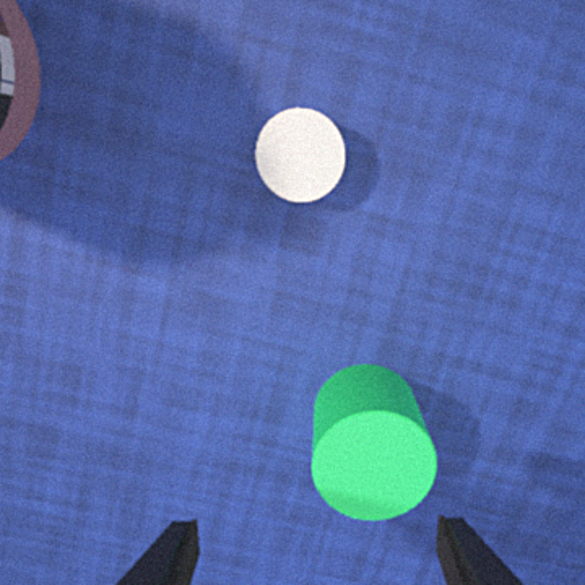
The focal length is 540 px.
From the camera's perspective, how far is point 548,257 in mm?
183

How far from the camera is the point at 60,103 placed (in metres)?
0.182

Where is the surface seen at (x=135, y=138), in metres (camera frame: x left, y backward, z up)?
(0.050, -0.183, 0.049)

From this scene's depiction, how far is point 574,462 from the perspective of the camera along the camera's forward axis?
0.657ft

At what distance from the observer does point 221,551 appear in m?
0.218

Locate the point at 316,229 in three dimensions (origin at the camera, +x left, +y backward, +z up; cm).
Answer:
(-0.9, -18.6, 2.1)

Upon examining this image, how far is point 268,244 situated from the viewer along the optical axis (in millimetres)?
188

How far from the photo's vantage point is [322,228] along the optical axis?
0.186 m

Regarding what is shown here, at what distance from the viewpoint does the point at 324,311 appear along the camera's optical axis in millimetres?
192

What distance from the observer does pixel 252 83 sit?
0.177 m

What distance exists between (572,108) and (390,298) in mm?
84
